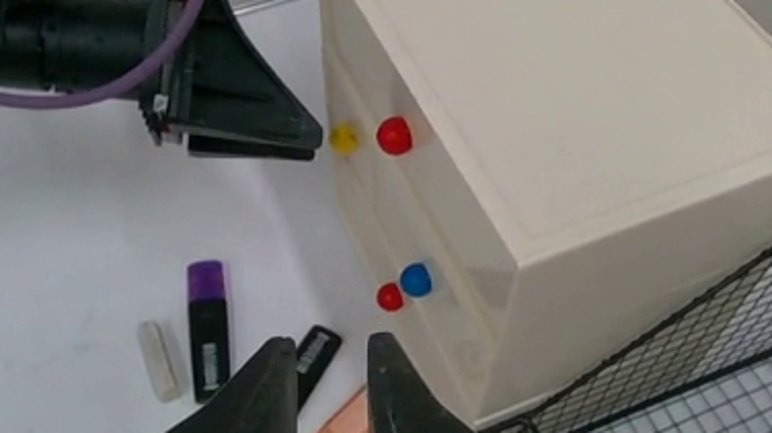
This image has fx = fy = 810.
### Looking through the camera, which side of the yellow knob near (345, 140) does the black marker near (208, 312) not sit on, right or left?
right

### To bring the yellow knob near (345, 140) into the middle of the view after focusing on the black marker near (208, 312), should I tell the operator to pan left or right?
right

